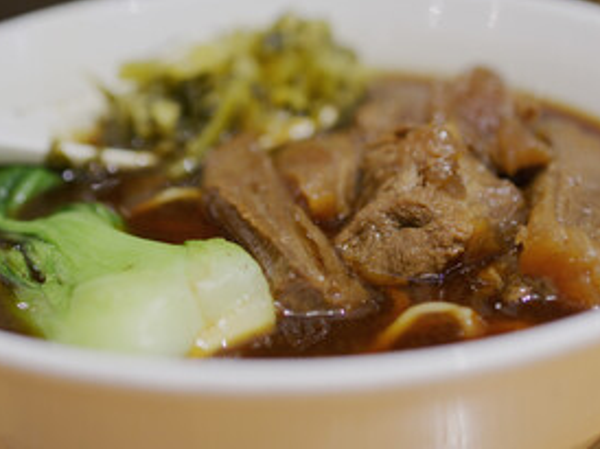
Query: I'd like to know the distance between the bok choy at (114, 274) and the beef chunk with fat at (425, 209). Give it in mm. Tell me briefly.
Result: 74 millimeters
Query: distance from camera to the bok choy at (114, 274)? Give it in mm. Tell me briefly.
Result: Maybe 295 millimeters.
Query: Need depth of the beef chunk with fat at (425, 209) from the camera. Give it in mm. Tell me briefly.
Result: 317 millimeters or so.
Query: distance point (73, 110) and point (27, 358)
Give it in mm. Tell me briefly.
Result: About 180 millimeters apart.
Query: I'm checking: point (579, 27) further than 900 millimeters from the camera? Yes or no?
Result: no
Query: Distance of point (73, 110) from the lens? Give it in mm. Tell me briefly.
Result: That's 416 millimeters.
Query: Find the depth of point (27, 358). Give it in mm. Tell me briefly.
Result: Looks like 245 millimeters.
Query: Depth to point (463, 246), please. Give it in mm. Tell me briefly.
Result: Close to 313 millimeters.
